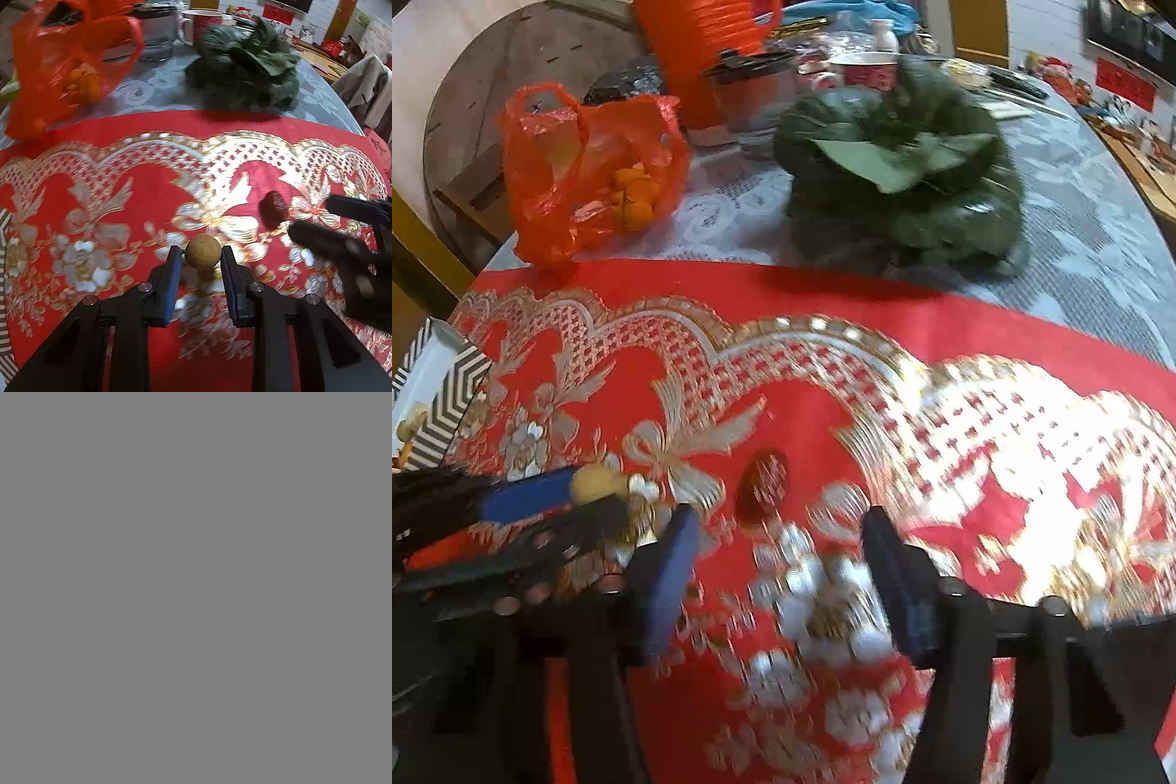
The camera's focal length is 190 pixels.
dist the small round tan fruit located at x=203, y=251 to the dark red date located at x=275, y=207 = 75 mm
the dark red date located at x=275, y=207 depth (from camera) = 143 mm
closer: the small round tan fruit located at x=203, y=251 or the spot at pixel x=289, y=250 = the small round tan fruit located at x=203, y=251
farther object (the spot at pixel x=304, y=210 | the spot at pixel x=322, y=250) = the spot at pixel x=304, y=210
